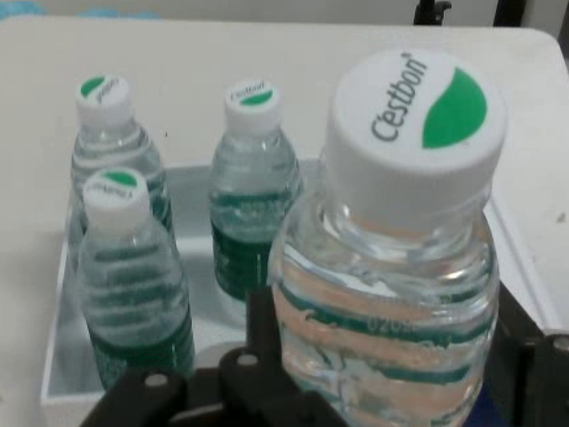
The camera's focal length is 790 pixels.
The depth at the point at column 78, row 13 is 1.243 m.
Between the point at column 17, row 120 and the cap seen at column 416, row 128, the distance is 0.653 m.
The distance from the camera to the cap seen at column 416, row 128 is 0.146 m.
In this image, the depth of the point at column 397, row 22 is roughly 1.287 m.
When the point at column 17, row 120 and the point at column 253, row 210 are compared by distance to the camera, the closer is the point at column 253, row 210.
Of the pair the point at column 503, row 154 and the point at column 268, row 25, the one farther out is the point at column 268, row 25.
